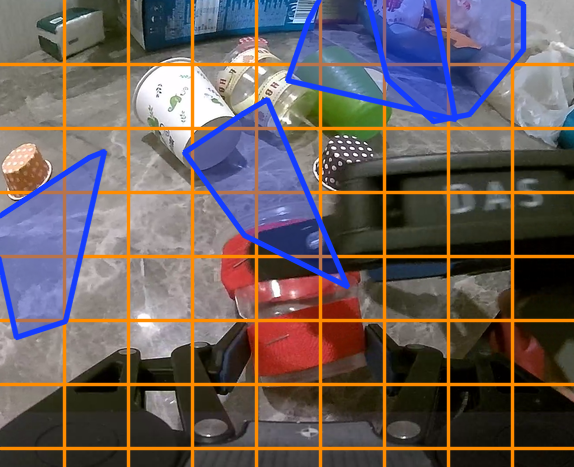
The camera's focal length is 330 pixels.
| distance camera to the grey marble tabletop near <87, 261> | 186 millimetres |
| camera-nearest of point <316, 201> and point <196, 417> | point <196, 417> |
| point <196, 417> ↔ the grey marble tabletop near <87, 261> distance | 168 millimetres |
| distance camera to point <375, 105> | 261 millimetres |
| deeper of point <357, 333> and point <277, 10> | point <277, 10> |
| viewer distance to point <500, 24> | 439 millimetres |
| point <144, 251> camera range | 197 millimetres |
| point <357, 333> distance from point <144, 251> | 142 millimetres |
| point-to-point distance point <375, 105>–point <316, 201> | 104 millimetres |
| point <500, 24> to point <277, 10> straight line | 432 millimetres |
